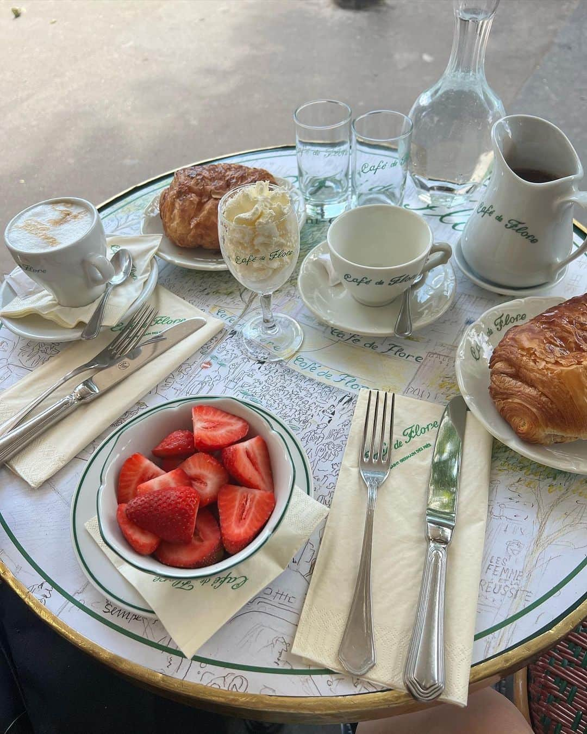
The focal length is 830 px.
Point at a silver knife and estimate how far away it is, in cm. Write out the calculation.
Position in the image: (434, 567)
Edge pixels: (421, 700), (454, 398)
Span in pixels = √((454 - 421)² + (700 - 398)²) = 304 px
Physical span ≈ 17.9 cm
Distance = focal length × physical span / span in pixels = 830 × 17.9 / 304 = 48.9 cm
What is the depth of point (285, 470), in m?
0.497
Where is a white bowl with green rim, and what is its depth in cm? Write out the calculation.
Position in the image: (152, 436)
Edge pixels: (98, 511), (285, 443)
Span in pixels = √((285 - 98)² + (511 - 443)²) = 199 px
Physical span ≈ 12.1 cm
Distance = focal length × physical span / span in pixels = 830 × 12.1 / 199 = 50.5 cm
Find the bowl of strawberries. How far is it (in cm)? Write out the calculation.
Position in the image: (194, 486)
Edge pixels: (104, 539), (282, 436)
Span in pixels = √((282 - 104)² + (539 - 436)²) = 206 px
Physical span ≈ 12.2 cm
Distance = focal length × physical span / span in pixels = 830 × 12.2 / 206 = 49.2 cm
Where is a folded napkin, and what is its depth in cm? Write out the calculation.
Position in the image: (400, 551)
Edge pixels: (373, 680), (431, 403)
Span in pixels = √((431 - 373)² + (680 - 403)²) = 283 px
Physical span ≈ 17.1 cm
Distance = focal length × physical span / span in pixels = 830 × 17.1 / 283 = 50.2 cm
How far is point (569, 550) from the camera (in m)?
0.509
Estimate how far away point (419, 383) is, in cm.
60.7
